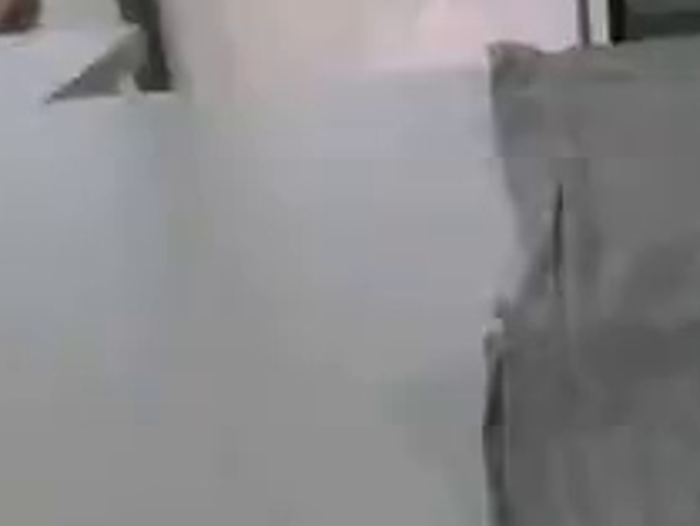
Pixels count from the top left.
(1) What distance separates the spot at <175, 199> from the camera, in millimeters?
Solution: I'd say 469 mm.
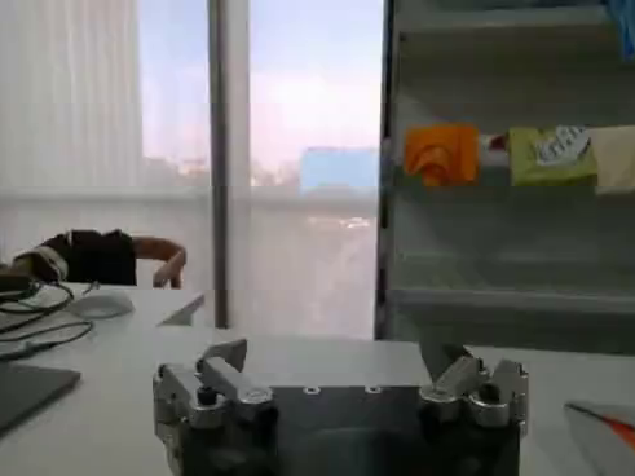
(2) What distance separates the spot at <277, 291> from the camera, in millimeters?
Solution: I'd say 1875 mm.
